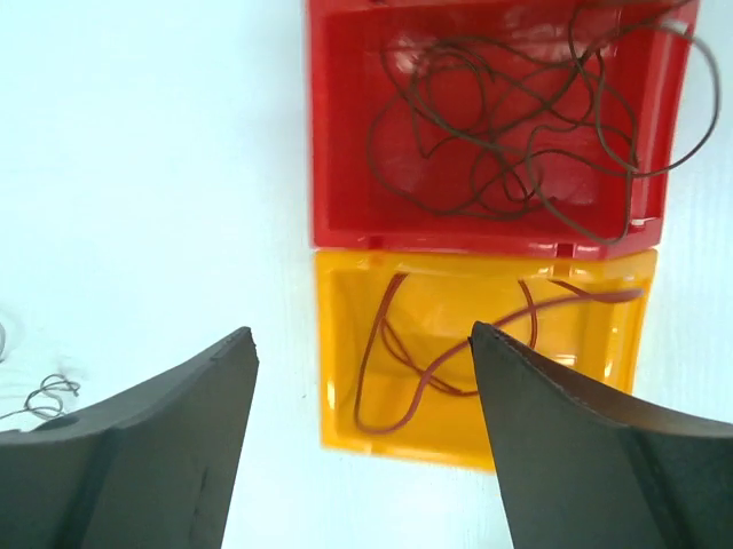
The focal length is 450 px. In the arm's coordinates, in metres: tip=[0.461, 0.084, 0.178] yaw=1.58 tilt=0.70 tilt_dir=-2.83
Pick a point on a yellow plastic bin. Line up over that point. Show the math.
Yellow plastic bin: pixel (447, 292)
Going straight down, the gripper lands at: (406, 278)
Offset right in the picture ≈ 0.016 m
Offset up in the picture ≈ -0.025 m
Picture right, in the arm's axes = (cos(yaw), sin(yaw)) = (cos(1.58), sin(1.58)) = (-0.009, 1.000)
Picture up, in the arm's axes = (-sin(yaw), cos(yaw)) = (-1.000, -0.009)
Move = offset right * picture right + offset up * picture up = 0.016 * (-0.009, 1.000) + (-0.025) * (-1.000, -0.009) = (0.025, 0.016) m
New position = tip + move = (0.461, 0.084) + (0.025, 0.016) = (0.486, 0.100) m
Distance to move = sqrt(0.025^2 + 0.016^2) = 0.030 m
Lined up before moving (within 0.02 m)? 0.030 >= 0.02, so no
